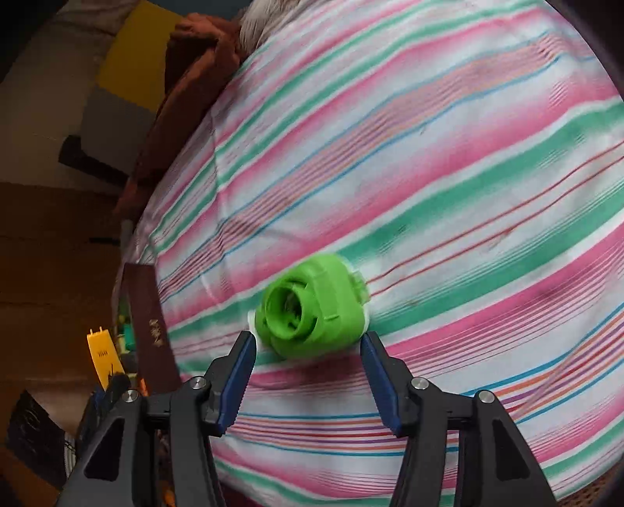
Depth-wise, the surface at (x=164, y=346) or the surface at (x=314, y=291): which comes first?
surface at (x=314, y=291)

Is the surface at (x=183, y=368) or is the surface at (x=469, y=319) the farther one from the camera?
surface at (x=183, y=368)

how far away is the surface at (x=125, y=202) from the camera in this shot
Use centimeters. Number only.
41.2

Give me the direct distance from the surface at (x=164, y=346) to the surface at (x=314, y=291). Use centimeters. Number only.
28.0

Give me the depth of the surface at (x=500, y=345). Use centimeters. Number only.
8.2

What's the distance from my viewpoint to the surface at (x=331, y=268) in centimeters? Number only.
11.6

